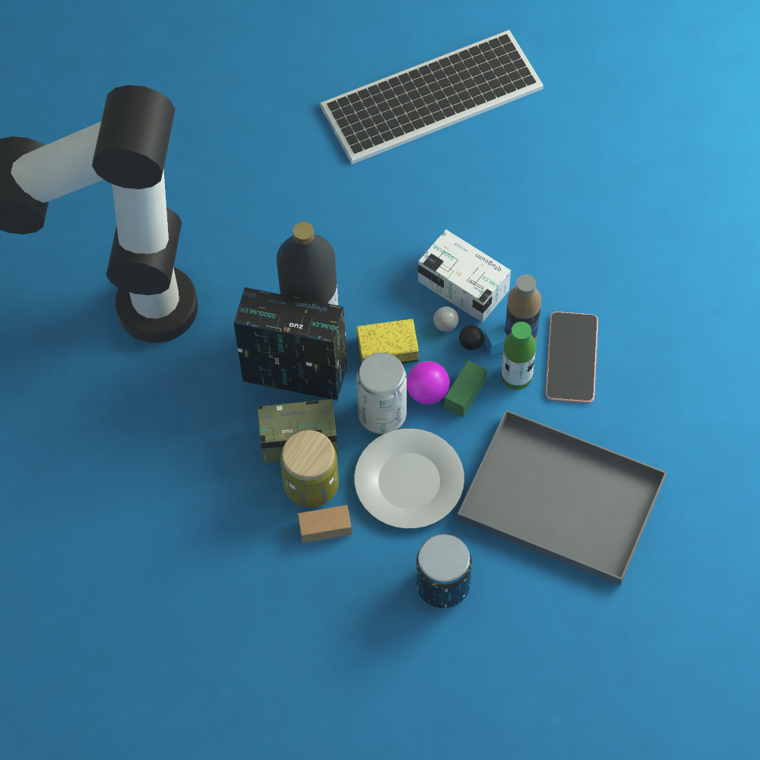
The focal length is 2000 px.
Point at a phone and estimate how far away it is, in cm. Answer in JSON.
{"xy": [571, 357], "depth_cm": 314.9}
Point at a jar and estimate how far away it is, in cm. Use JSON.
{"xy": [443, 571], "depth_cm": 288.2}
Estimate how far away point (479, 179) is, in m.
3.315
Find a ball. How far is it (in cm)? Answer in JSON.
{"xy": [471, 337], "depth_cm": 313.5}
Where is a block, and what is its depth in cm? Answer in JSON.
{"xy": [465, 388], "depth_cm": 309.3}
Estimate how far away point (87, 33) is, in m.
3.464
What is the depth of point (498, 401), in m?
3.125
